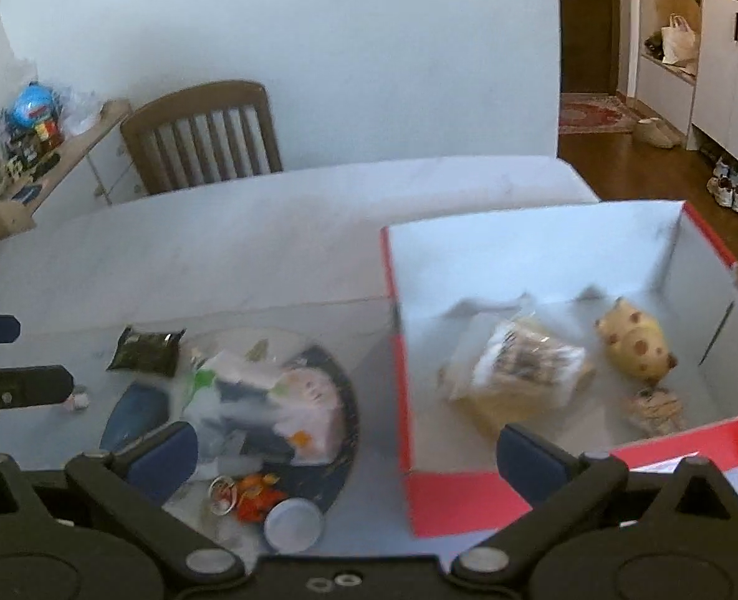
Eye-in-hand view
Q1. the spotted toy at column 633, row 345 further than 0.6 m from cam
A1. no

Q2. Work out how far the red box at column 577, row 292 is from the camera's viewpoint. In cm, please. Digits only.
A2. 38.0

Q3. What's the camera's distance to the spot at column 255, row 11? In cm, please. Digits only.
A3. 95.7

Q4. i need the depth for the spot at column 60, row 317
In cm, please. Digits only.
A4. 48.0

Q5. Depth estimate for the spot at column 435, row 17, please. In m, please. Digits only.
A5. 0.994

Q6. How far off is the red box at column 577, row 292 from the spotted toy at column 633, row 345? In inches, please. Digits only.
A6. 3.7

